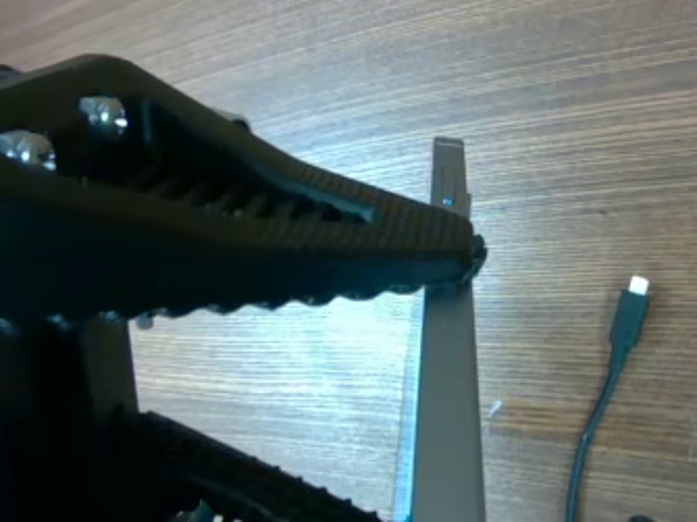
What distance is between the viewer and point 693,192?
0.912 ft

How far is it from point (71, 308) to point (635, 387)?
0.247m

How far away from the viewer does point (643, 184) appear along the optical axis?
291mm

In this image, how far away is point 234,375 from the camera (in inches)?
15.67

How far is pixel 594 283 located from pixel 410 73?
0.506 feet

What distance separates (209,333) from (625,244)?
247mm

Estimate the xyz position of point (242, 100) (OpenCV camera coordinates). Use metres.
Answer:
(-0.065, -0.099, 0.435)

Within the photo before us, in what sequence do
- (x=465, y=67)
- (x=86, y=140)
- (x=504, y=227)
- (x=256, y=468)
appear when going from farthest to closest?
(x=465, y=67)
(x=504, y=227)
(x=256, y=468)
(x=86, y=140)

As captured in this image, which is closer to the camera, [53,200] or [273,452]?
[53,200]

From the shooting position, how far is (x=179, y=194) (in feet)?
0.380

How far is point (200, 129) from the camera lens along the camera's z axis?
11.9 cm

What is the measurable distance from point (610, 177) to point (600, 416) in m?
0.108

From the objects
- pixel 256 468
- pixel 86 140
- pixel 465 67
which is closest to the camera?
pixel 86 140

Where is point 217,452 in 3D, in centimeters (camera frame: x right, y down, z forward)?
(-3.1, 4.7, 16.5)

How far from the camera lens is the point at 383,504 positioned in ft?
1.084

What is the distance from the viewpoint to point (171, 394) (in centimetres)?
42.3

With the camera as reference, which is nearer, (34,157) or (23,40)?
(34,157)

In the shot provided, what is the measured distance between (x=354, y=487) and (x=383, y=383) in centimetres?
5.6

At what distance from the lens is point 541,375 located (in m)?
0.299

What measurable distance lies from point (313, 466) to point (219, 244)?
28.8cm

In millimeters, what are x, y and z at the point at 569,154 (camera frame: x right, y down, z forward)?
(104, -50, 312)

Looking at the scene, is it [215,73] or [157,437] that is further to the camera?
[215,73]

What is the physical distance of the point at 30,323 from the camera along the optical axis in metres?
0.092
